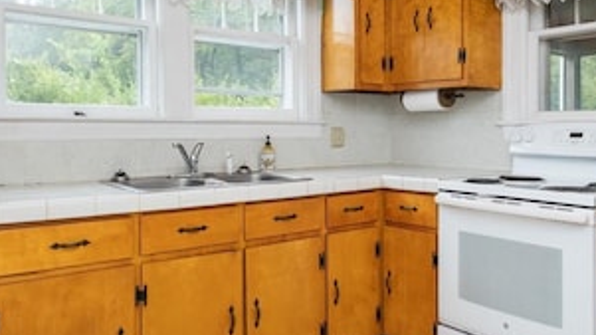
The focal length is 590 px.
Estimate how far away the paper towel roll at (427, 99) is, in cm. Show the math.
Edge pixels: (400, 99), (461, 96)
Real size: about 36.3 cm
Size in the image = sqrt((461 - 400)^2 + (99 - 96)^2) = 61 px
Distance = focal length * real size / size in the image = 590 * 36.3 / 61 = 351.1 cm
